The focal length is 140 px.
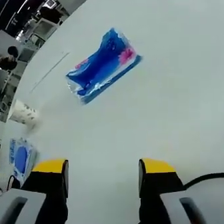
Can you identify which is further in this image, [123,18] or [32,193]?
[123,18]

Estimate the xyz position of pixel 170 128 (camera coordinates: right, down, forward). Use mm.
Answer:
(62, 19, 140)

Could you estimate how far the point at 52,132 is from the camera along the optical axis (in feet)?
0.946

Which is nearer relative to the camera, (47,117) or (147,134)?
(147,134)

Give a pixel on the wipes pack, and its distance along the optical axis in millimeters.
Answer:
(21, 157), 334 millimeters

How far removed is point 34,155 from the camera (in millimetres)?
294

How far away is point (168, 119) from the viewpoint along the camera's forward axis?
0.479 ft

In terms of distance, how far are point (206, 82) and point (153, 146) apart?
0.092 meters

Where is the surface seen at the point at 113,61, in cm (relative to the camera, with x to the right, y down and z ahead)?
(0.4, -8.7, 23.4)

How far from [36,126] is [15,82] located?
4451mm

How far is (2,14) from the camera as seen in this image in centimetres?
322.4

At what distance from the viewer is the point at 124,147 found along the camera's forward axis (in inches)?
6.58

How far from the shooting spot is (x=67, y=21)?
28.35 inches

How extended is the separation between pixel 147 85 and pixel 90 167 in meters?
0.137

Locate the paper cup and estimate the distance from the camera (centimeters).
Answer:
(25, 113), 33.7 centimeters

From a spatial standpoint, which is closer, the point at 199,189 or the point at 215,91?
the point at 199,189

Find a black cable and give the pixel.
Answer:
[193,182]

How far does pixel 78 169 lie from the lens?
0.655 ft

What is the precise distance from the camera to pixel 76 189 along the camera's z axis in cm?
18.6

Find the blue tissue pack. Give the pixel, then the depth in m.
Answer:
(102, 65), 0.240 m

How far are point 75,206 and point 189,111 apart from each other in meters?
0.199
